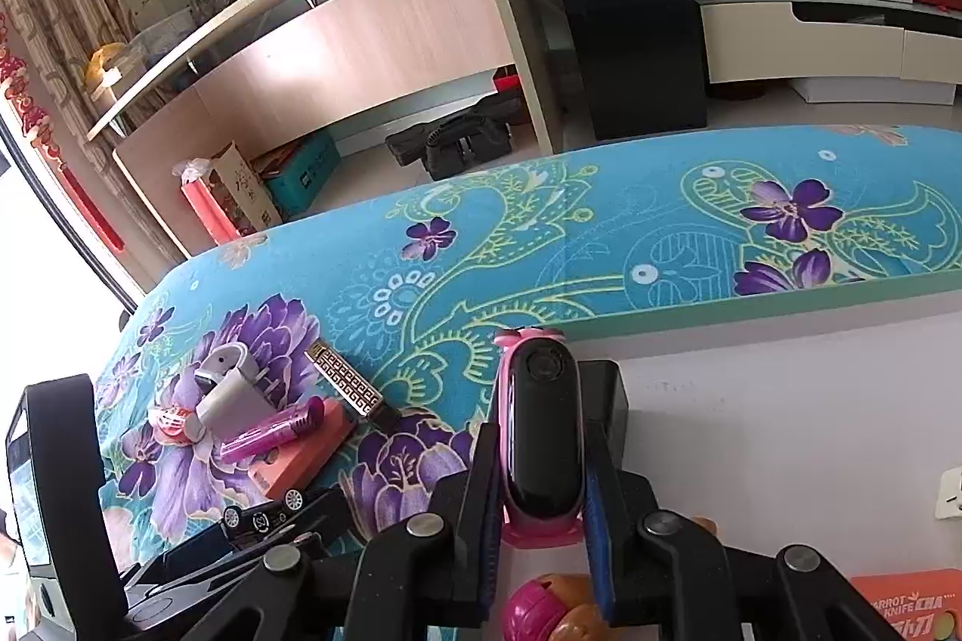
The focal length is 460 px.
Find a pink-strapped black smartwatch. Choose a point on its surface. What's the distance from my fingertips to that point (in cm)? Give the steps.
Where the fingertips would meet: pixel (539, 445), depth ≈ 12.9 cm
Pink-strapped black smartwatch: pixel (539, 430), depth ≈ 10.4 cm
Ahead = object depth - fingertip depth = 10.4 - 12.9 = -2.5 cm
Right of the fingertips ≈ 0.0 cm
Down from the fingertips ≈ -1.1 cm
Total distance = √(ahead² + right² + down²) = √((-2.5)² + 0.0² + (-1.1)²) = 2.7 cm
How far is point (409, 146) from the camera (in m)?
1.192
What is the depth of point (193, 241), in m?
1.218
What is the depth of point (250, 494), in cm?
22.9
